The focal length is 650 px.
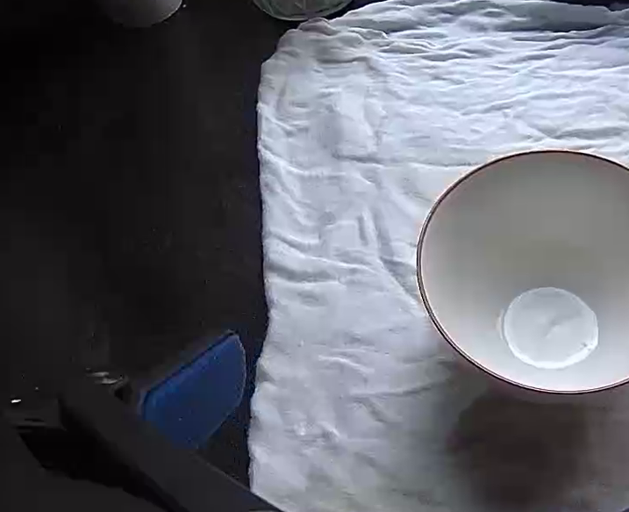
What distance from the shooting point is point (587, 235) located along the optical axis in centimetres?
27.2

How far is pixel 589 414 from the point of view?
259 mm

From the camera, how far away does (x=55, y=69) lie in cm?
48.2

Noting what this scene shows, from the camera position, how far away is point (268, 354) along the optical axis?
0.304m

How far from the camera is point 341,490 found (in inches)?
10.25

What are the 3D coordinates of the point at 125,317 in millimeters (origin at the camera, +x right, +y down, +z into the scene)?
(-100, 33, 334)

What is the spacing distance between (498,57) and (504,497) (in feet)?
0.913

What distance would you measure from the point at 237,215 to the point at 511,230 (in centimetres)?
15.4

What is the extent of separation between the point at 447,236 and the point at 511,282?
0.040 m

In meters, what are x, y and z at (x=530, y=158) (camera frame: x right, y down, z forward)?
(0.093, -0.042, 0.270)

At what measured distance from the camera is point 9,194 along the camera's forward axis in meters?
0.406

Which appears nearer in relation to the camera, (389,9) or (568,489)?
(568,489)

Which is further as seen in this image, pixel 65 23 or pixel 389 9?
pixel 65 23

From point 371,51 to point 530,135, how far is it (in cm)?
12.9

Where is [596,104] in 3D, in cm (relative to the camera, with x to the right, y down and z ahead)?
(16.8, -9.0, 35.9)

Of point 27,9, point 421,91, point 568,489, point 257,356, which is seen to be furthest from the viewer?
point 27,9

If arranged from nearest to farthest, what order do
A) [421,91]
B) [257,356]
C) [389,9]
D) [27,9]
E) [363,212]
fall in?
1. [257,356]
2. [363,212]
3. [421,91]
4. [389,9]
5. [27,9]

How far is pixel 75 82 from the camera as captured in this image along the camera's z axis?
1.530 ft

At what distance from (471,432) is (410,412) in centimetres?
2.8

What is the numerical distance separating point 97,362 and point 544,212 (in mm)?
230

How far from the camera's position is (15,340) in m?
0.336

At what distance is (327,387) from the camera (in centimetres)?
29.1

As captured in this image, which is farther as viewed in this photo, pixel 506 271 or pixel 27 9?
pixel 27 9
